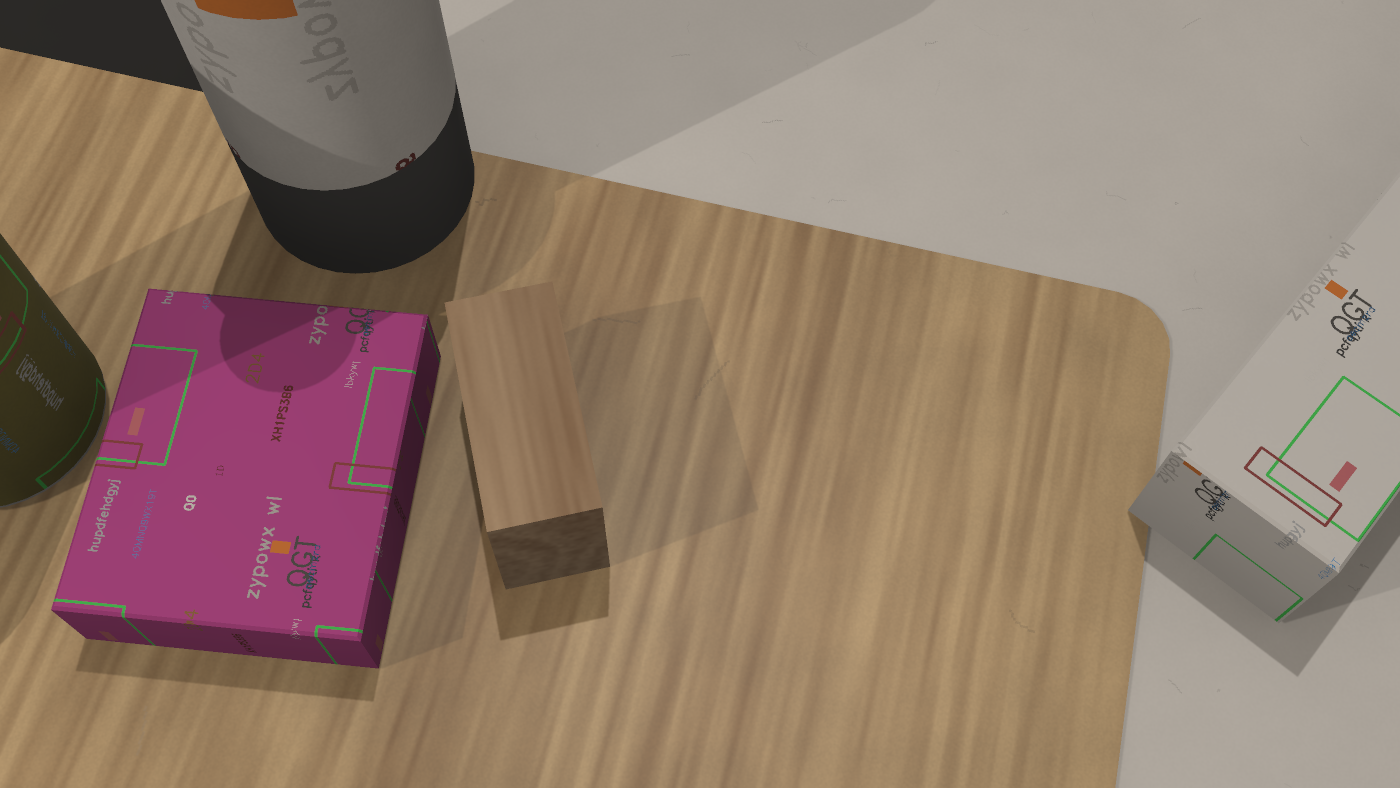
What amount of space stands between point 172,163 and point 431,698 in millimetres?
173

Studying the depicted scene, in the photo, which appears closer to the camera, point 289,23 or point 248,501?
point 289,23

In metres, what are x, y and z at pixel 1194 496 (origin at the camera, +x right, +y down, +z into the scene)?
(0.115, 0.024, 0.346)

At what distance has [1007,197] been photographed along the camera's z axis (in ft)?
1.360

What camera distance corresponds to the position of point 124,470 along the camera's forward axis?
0.348m

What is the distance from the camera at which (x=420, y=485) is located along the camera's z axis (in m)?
0.373

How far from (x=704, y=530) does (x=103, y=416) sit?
0.508 feet

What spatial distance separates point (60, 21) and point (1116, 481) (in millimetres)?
696

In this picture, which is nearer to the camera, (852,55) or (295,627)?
(295,627)

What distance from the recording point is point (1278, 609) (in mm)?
355

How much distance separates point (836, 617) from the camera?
360 millimetres

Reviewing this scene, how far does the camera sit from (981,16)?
17.43 inches

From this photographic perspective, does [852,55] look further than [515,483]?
Yes

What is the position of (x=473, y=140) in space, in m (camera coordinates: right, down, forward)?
(-0.064, -0.072, 0.421)

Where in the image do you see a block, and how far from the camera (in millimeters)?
(527, 435), 337 millimeters

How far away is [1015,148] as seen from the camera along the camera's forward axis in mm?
422

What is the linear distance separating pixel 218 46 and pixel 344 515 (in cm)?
10.8

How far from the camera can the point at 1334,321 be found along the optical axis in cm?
35.3
